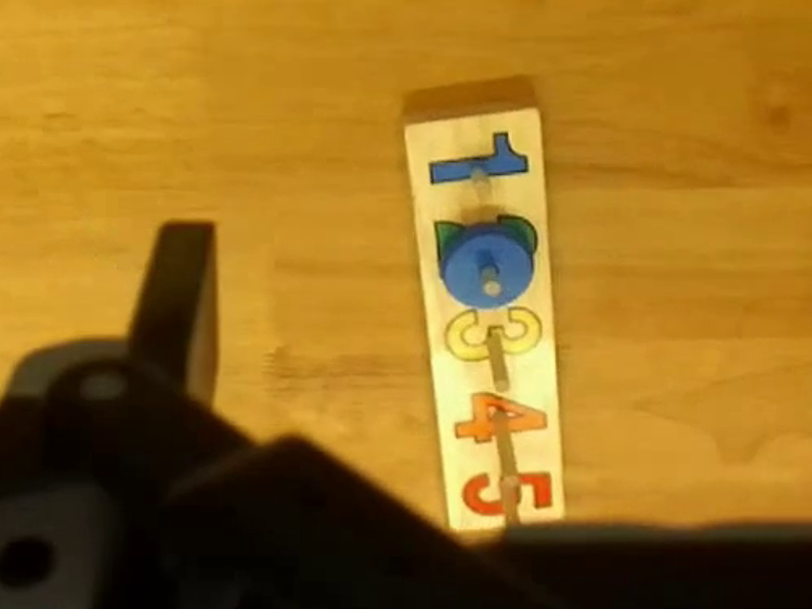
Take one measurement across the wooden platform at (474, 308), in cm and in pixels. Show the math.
True size: about 5.4 cm
Edges: (426, 314), (552, 300)
Size in pixels = sqrt((552 - 426)^2 + (314 - 300)^2) = 127 px
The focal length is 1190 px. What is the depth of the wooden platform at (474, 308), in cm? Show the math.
Distance = focal length * true size / size in pixels = 1190 * 5.4 / 127 = 50.6 cm
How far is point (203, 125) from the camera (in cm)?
47.7
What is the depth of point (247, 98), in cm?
47.1
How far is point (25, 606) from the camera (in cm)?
11.2
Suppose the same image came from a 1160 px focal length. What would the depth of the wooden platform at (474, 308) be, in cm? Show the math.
Distance = focal length * true size / size in pixels = 1160 * 5.4 / 127 = 49.3 cm
